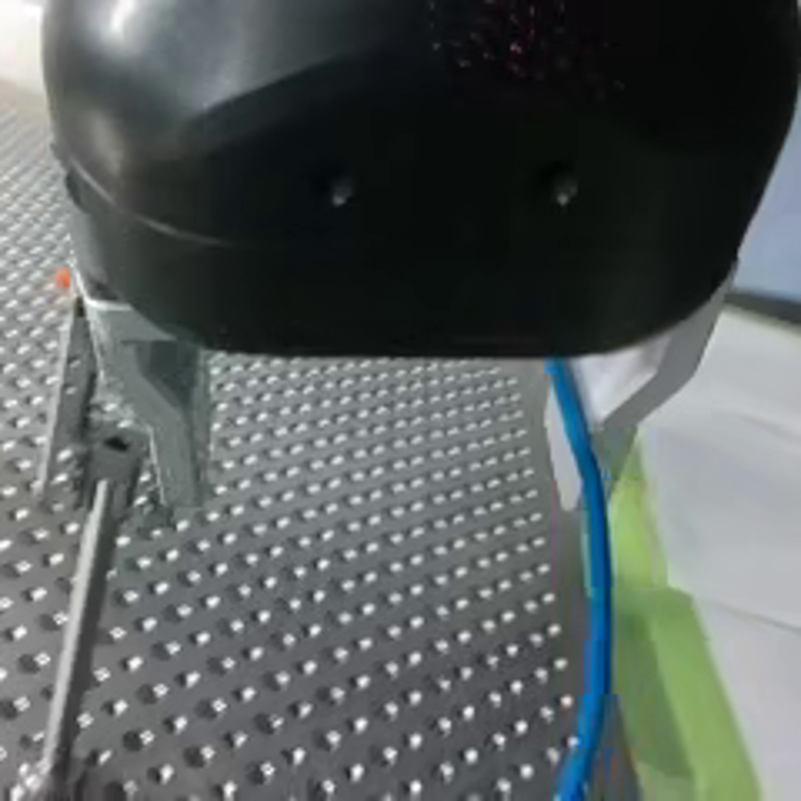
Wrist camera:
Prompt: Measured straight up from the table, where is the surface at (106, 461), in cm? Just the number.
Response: 11.9

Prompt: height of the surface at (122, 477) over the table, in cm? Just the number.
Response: 11.5

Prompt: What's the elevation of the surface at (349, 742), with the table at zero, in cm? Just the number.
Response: 0.0

